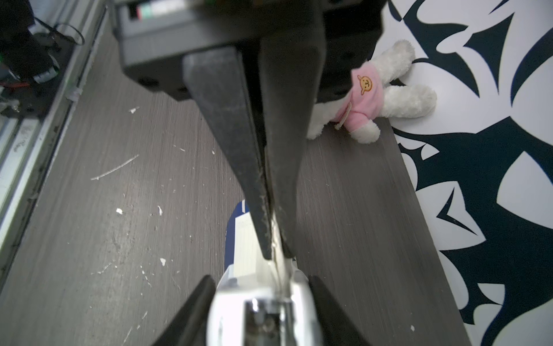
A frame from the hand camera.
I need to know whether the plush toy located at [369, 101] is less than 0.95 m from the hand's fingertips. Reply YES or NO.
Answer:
YES
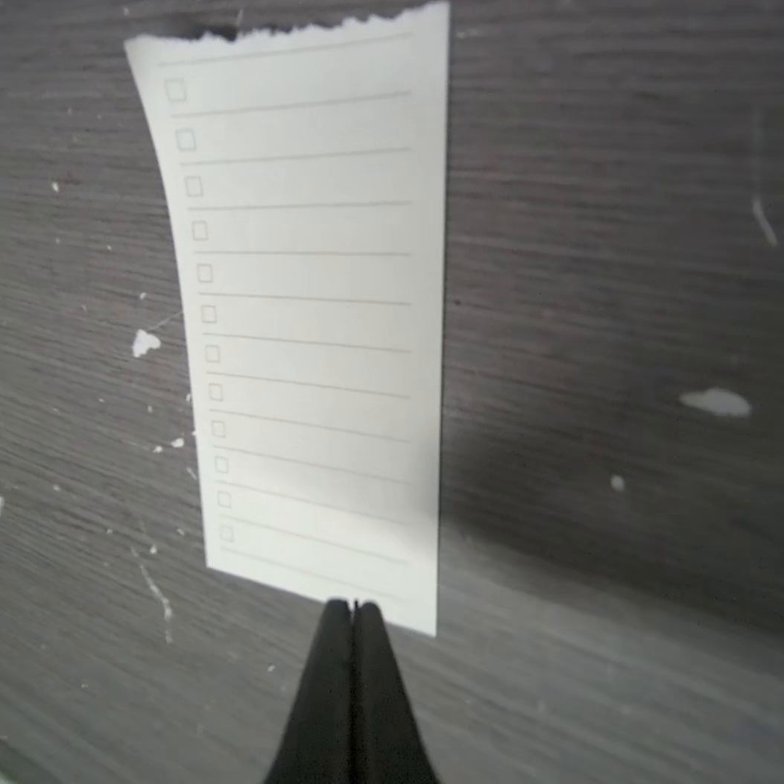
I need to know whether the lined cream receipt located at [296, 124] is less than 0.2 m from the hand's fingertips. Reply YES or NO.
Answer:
YES
